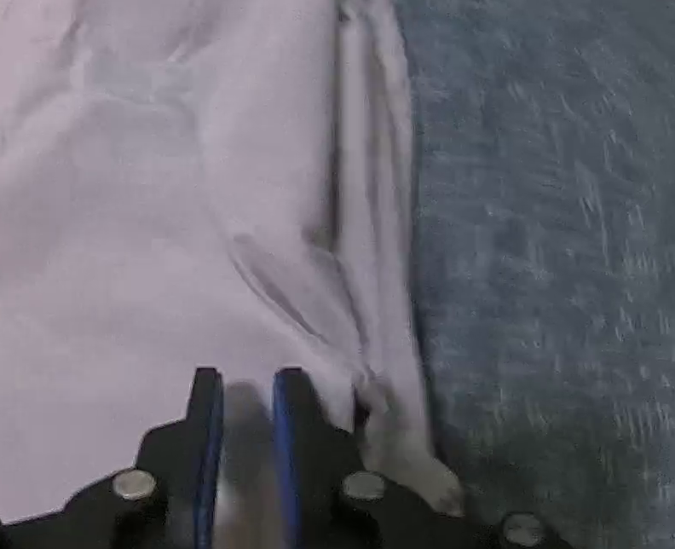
Please identify which of point (250, 500) and point (139, 537) is nearest the camera. -> point (139, 537)
how far between point (64, 452) and point (436, 452)
(Unit: centimeters) -> 11.2
how far away is point (139, 537) from point (193, 37)
(Unit: centimeters) -> 17.0
Distance from camera to point (64, 452) minus distance to point (79, 505): what is it in centimeters? -> 5.4
What's the spatial distance between point (583, 442) and point (250, 500) in centimeters? -> 11.1
Looking at this photo, what's the depth of point (436, 452) in centimeters? -> 16.1
